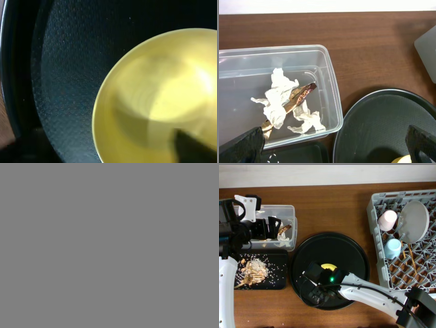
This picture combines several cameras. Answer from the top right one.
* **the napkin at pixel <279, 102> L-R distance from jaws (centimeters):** left by 12.5
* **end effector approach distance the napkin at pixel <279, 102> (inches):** 7.9
